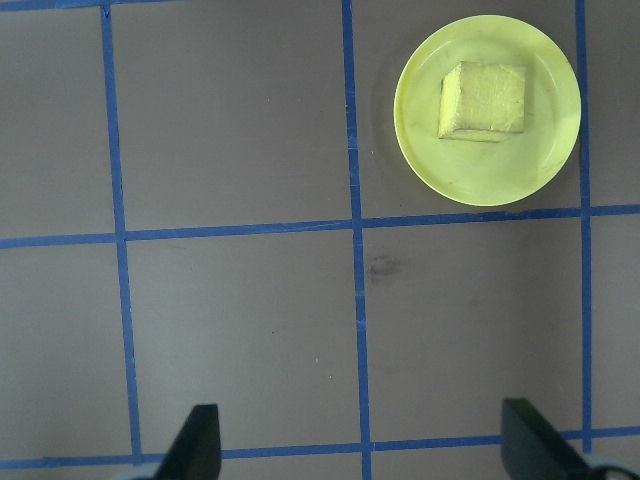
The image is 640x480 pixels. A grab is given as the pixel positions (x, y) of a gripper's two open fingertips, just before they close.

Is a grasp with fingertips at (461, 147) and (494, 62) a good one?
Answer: Yes

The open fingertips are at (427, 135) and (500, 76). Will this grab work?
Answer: No

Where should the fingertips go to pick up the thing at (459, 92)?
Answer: [[476, 147], [479, 61]]

